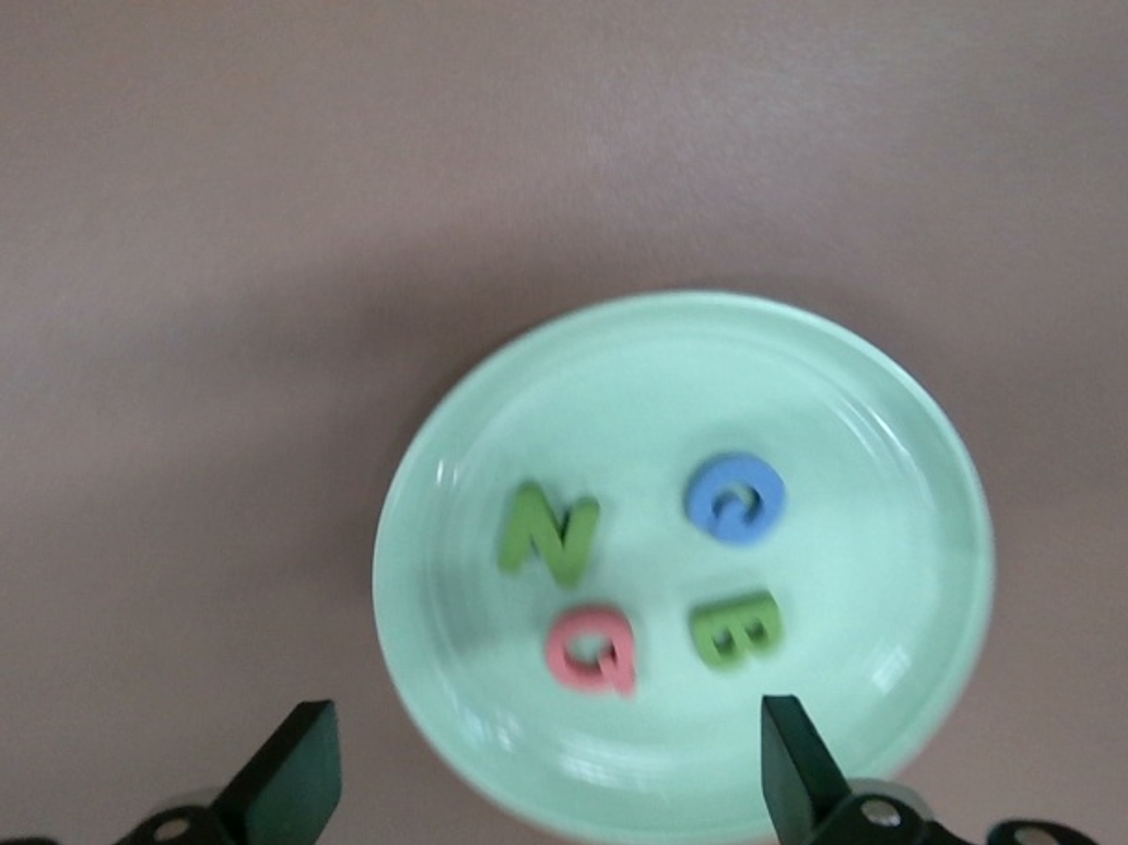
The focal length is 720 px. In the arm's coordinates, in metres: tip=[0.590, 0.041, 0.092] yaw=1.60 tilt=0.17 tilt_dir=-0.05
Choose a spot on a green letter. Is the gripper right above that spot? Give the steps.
Green letter: pixel (562, 545)
Spot straight below the gripper: (565, 552)
Offset right in the picture ≈ -0.001 m
Offset up in the picture ≈ 0.002 m
Picture right, in the arm's axes = (cos(yaw), sin(yaw)) = (cos(1.60), sin(1.60)) = (-0.029, 1.000)
Picture up, in the arm's axes = (-sin(yaw), cos(yaw)) = (-1.000, -0.029)
Move = offset right × picture right + offset up × picture up = -0.001 × (-0.029, 1.000) + 0.002 × (-1.000, -0.029) = (-0.002, -0.001) m
Goal = tip + move = (0.590, 0.041) + (-0.002, -0.001) = (0.588, 0.040) m
Length of the move = √((-0.002)² + (-0.001)²) = 0.002 m
Lined up (within 0.02 m)? 0.002 < 0.02, so yes
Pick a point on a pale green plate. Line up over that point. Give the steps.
Pale green plate: pixel (602, 406)
Spot straight below the gripper: (565, 552)
Offset right in the picture ≈ 0.013 m
Offset up in the picture ≈ 0.050 m
Picture right, in the arm's axes = (cos(yaw), sin(yaw)) = (cos(1.60), sin(1.60)) = (-0.029, 1.000)
Picture up, in the arm's axes = (-sin(yaw), cos(yaw)) = (-1.000, -0.029)
Move = offset right × picture right + offset up × picture up = 0.013 × (-0.029, 1.000) + 0.050 × (-1.000, -0.029) = (-0.050, 0.012) m
Goal = tip + move = (0.590, 0.041) + (-0.050, 0.012) = (0.540, 0.053) m
Length of the move = √((-0.050)² + 0.012²) = 0.051 m
Lined up before the move (within 0.02 m)? 0.051 ≥ 0.02, so no
